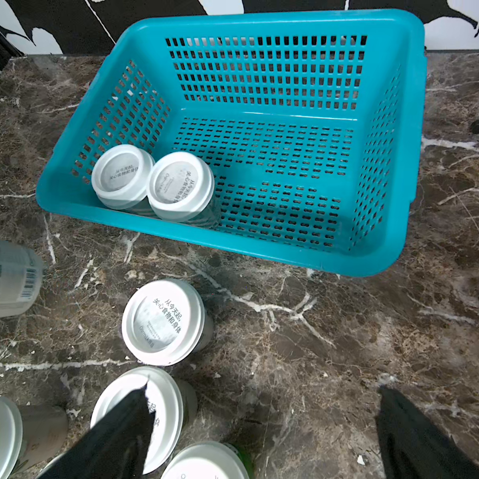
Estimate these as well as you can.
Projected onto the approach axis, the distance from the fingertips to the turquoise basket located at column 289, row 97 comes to 34 cm.
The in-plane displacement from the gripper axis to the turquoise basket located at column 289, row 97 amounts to 4 cm to the right and 9 cm up.
